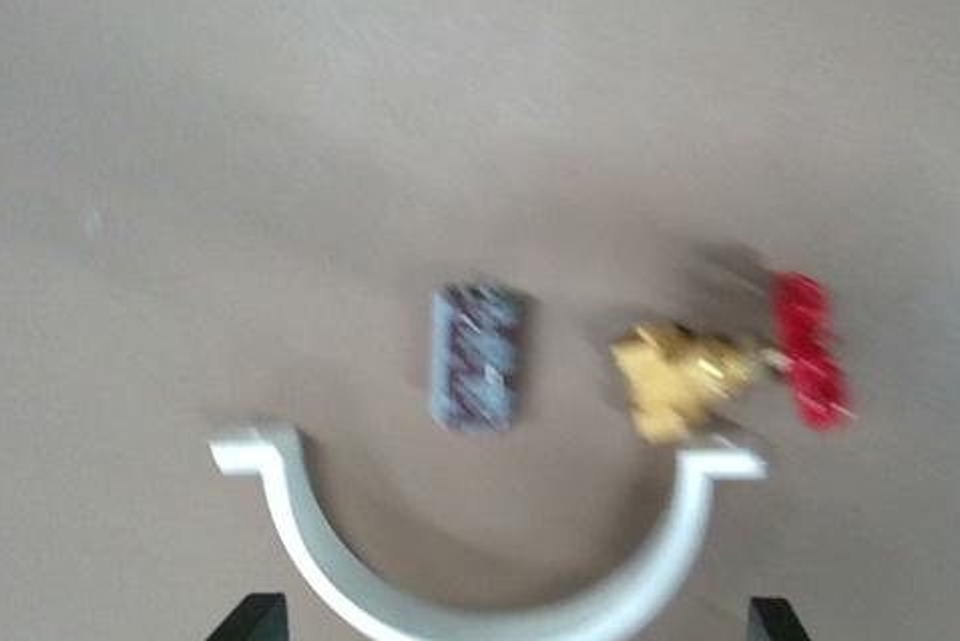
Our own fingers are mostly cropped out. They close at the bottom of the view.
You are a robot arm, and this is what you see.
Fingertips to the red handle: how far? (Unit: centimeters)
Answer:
roughly 13.0 centimeters
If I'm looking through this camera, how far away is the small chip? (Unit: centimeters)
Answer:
roughly 26.6 centimeters
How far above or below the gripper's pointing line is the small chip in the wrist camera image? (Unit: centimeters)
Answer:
up: 4.9 centimeters
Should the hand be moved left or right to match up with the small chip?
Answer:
left
